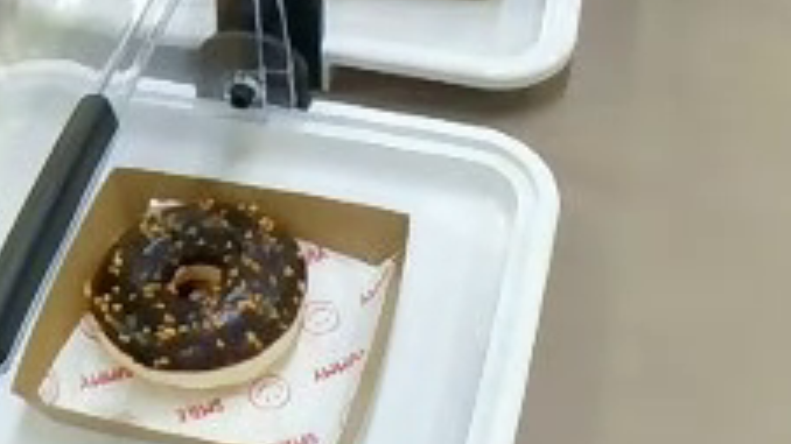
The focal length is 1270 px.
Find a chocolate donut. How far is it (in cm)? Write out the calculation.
Pixel: (201, 288)
Opposite edges: (89, 293), (302, 293)
Size in pixels = 302 - 89 = 213 px
True size: about 9.2 cm
Depth = focal length * true size / size in pixels = 1270 * 9.2 / 213 = 54.9 cm
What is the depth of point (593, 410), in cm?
53.7
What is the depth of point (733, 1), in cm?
68.6
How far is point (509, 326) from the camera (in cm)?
53.0
